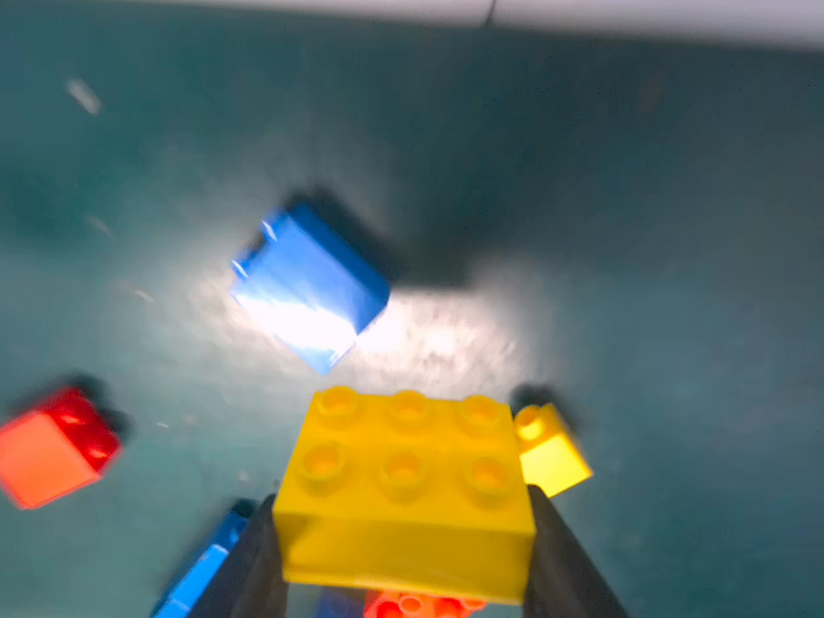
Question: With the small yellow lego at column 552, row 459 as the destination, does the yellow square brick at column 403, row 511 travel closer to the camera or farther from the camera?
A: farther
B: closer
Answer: A

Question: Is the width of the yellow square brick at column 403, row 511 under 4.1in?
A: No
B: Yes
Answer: B

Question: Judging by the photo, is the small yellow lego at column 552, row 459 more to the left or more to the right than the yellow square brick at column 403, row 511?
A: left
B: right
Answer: B

